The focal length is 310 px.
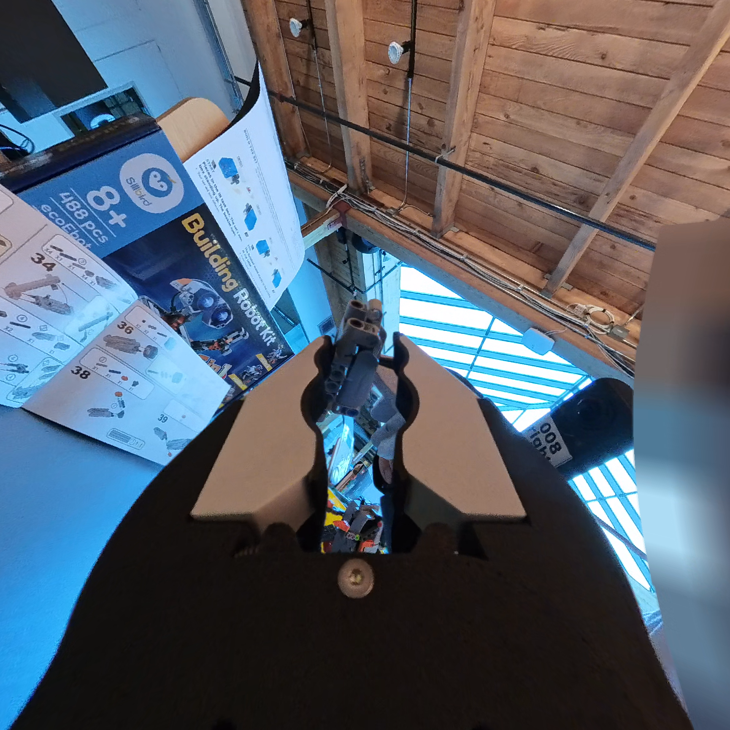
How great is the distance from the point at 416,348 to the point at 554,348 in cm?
300.4

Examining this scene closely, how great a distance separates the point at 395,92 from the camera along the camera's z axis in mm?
2785

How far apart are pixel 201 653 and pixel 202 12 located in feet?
16.690

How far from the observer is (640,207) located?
81.34 inches

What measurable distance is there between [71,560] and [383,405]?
0.686 feet

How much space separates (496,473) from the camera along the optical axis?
71 millimetres

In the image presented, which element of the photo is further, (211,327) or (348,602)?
(211,327)

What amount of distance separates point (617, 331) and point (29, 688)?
10.407ft

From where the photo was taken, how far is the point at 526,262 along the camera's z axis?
2.974m

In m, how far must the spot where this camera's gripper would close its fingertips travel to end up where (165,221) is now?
0.250

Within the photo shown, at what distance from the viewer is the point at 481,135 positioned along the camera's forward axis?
2495mm

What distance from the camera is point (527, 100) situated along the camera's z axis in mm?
2127

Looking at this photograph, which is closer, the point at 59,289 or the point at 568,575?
the point at 568,575

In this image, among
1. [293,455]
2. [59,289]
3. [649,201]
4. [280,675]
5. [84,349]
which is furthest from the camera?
[649,201]

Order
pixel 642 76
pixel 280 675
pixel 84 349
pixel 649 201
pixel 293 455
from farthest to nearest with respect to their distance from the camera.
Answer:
pixel 649 201, pixel 642 76, pixel 84 349, pixel 293 455, pixel 280 675

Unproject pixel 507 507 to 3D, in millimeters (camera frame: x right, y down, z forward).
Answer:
(30, 30, 64)

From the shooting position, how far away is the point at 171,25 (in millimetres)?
3102

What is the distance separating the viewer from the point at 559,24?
5.871 ft

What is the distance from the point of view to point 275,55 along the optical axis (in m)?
3.333

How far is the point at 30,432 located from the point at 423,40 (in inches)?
133.15

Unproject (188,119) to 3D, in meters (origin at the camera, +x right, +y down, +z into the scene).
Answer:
(-0.203, -0.282, 0.352)

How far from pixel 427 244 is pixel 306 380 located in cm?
341.0

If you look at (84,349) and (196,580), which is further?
(84,349)

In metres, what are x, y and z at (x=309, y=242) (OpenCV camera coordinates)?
(-0.647, -1.430, 3.584)

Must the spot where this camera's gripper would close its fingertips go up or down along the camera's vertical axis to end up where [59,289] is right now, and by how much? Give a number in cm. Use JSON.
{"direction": "up", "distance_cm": 4.2}

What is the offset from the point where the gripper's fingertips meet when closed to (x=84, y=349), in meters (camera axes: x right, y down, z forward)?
(-0.247, 0.000, 0.119)

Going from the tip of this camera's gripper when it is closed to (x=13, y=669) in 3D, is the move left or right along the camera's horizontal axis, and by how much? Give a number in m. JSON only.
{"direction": "left", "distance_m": 0.143}
